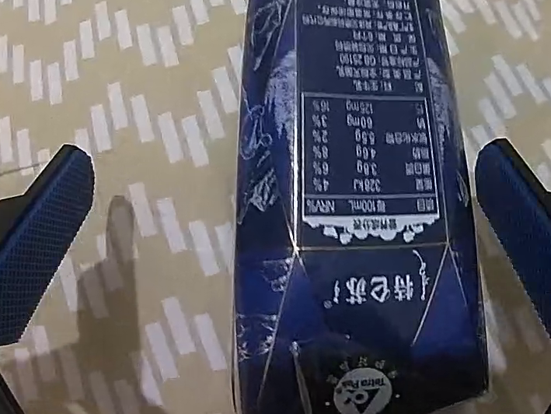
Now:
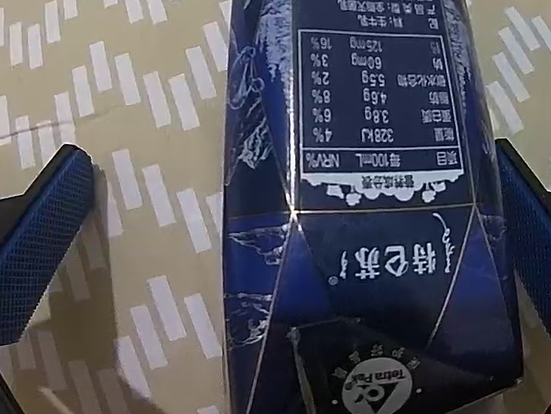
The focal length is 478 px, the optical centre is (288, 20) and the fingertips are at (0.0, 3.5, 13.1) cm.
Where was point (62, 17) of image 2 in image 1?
[80, 57]
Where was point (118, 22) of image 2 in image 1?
[133, 64]
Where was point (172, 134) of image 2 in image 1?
[183, 170]
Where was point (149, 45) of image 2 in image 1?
[162, 87]
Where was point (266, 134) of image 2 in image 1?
[273, 183]
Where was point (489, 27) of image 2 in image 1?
[476, 74]
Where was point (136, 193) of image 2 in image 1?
[150, 222]
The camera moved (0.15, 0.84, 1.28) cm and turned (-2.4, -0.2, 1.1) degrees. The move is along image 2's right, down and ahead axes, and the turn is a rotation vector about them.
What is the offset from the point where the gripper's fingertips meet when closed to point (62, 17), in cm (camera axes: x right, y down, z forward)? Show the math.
In image 1: (80, 57)
Lens distortion: too large to triangulate
Depth by eye ~ 14.1 cm
Right of the camera ~ -7.2 cm
Down from the camera ~ -0.1 cm
Offset = (right, down, depth) - fingertips = (-7.2, -0.1, 14.1) - (0.0, 3.5, 13.1) = (-7.2, -3.6, 1.0) cm
Between the fingers? no
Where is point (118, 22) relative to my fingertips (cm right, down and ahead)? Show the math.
In image 1: (133, 64)
Lens distortion: small
Corrected for the turn = (133, 64) rotated by (2.4, 0.2, -1.1) degrees = (136, 47)
Shift in y = 47 - 22 = 25 px
Pixels from centre = 47 - 20 = 27 px
Depth = (focal length * move down - pixels from centre * move ahead) / shift = (478 * 0.84 - 27 * 1.28) / 25 = (401.52 - 34.56) / 25 = 366.96 / 25 = 14.7 cm
Right of the camera ~ -5.5 cm
Down from the camera ~ 0.1 cm
Offset = (right, down, depth) - fingertips = (-5.5, 0.1, 14.7) - (0.0, 3.5, 13.1) = (-5.5, -3.4, 1.6) cm
Between the fingers? no
